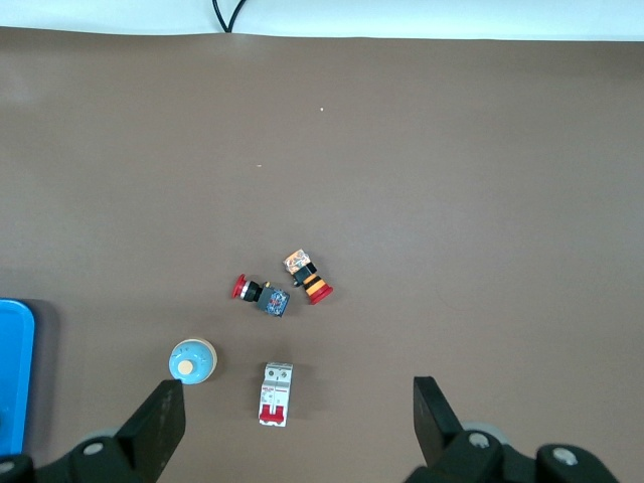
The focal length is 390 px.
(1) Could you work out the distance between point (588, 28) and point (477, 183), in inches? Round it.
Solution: The distance is about 12 in.
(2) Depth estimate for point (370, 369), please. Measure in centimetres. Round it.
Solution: It's about 57 cm away.
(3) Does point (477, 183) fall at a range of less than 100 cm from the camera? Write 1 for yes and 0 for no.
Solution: 1
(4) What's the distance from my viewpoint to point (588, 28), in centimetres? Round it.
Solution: It's roughly 60 cm from the lens.
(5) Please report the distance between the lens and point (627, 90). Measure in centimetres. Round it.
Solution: Around 60 cm.
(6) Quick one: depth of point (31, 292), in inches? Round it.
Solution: Roughly 22 in from the viewpoint.
